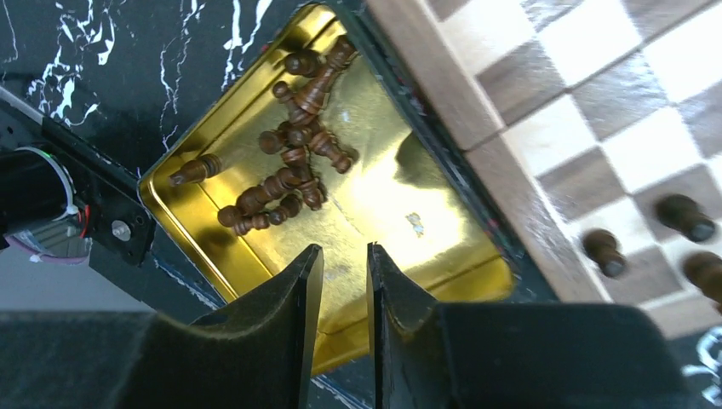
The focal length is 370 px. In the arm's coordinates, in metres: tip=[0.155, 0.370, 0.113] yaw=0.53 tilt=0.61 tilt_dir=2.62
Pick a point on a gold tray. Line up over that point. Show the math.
Gold tray: at (394, 206)
Where the gripper would land: (395, 188)
Gap right in the picture ≈ 0.000 m
Gap up in the picture ≈ -0.013 m
Picture right, in the arm's axes = (cos(yaw), sin(yaw)) = (cos(0.53), sin(0.53)) = (0.863, 0.506)
Picture up, in the arm's axes = (-sin(yaw), cos(yaw)) = (-0.506, 0.863)
Move = gap right * picture right + gap up * picture up = 0.000 * (0.863, 0.506) + (-0.013) * (-0.506, 0.863) = (0.007, -0.011) m
New position = tip + move = (0.155, 0.370) + (0.007, -0.011) = (0.162, 0.359) m
Length of the move = sqrt(0.007^2 + (-0.011)^2) = 0.013 m
Lined up to begin with (within 0.02 m)? 0.013 < 0.02, so yes
